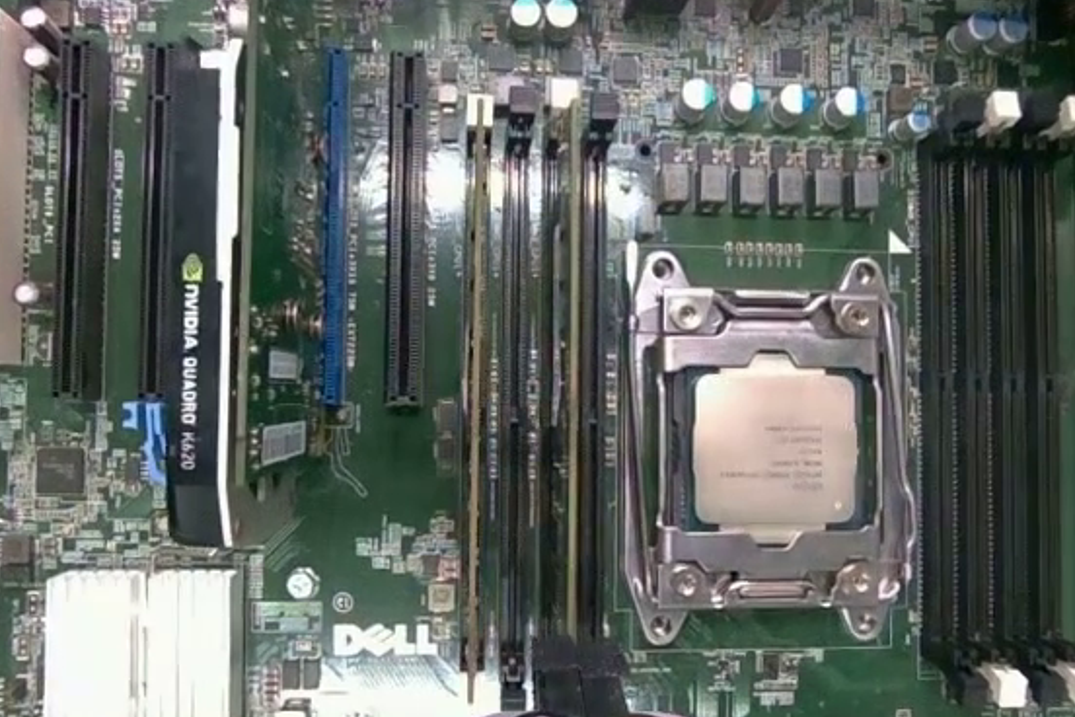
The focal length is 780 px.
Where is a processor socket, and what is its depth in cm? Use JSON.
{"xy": [778, 447], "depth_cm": 20.0}
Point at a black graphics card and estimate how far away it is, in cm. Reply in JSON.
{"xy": [197, 293], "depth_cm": 13.0}
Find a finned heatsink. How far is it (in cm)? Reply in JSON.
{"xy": [139, 651], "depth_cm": 18.5}
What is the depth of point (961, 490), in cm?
20.9
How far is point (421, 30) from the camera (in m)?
0.205
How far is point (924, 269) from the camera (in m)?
0.210
